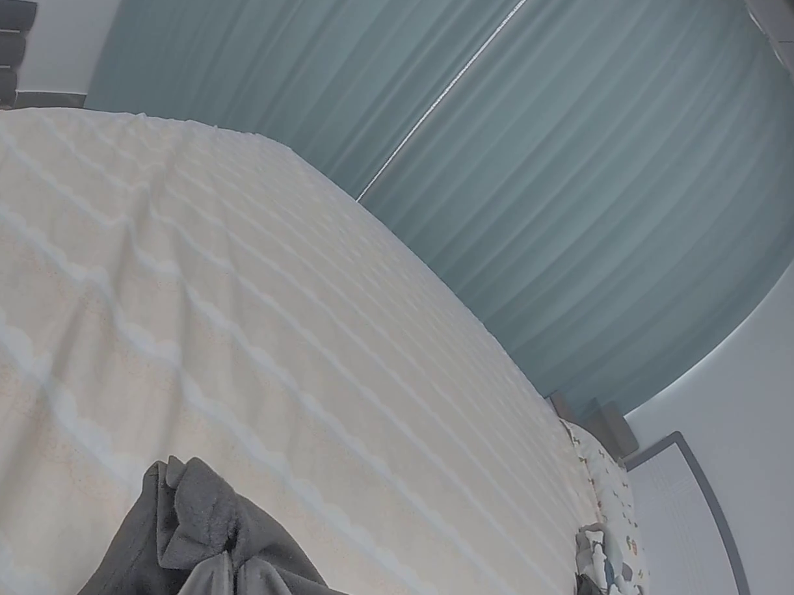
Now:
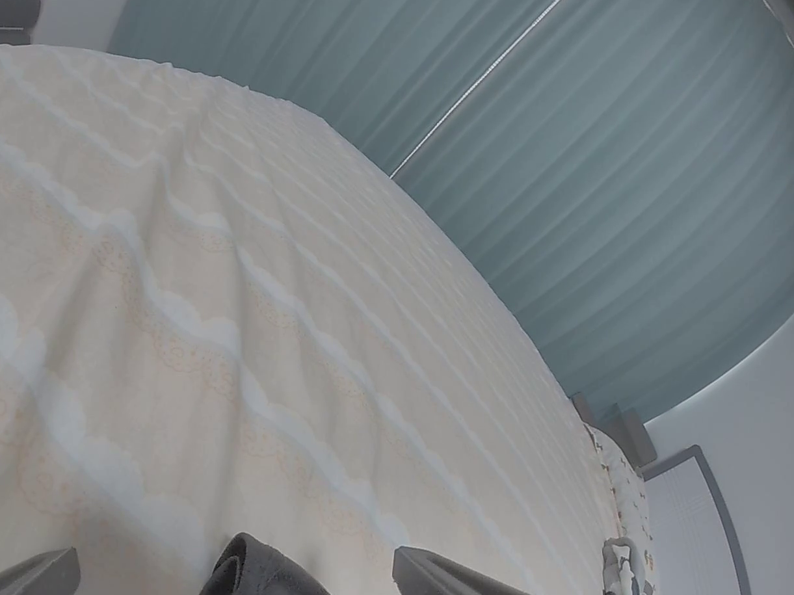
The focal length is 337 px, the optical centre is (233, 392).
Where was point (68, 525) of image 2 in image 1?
[65, 467]
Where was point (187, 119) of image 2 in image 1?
[154, 174]
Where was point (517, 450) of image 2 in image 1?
[459, 440]
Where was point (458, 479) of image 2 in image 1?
[379, 459]
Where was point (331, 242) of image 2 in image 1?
[275, 272]
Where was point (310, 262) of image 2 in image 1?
[251, 291]
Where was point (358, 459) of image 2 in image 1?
[276, 438]
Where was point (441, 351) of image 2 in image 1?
[377, 356]
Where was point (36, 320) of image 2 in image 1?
[44, 346]
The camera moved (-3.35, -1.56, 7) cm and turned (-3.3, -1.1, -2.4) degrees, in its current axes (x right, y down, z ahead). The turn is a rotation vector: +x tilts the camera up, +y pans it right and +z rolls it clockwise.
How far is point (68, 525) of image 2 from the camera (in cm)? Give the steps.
Match in image 1: (65, 467)
Lens distortion: too large to triangulate
Depth ~ 9.5 cm
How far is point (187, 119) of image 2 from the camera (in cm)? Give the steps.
Match in image 1: (154, 174)
Lens distortion: too large to triangulate
Depth ~ 28.9 cm
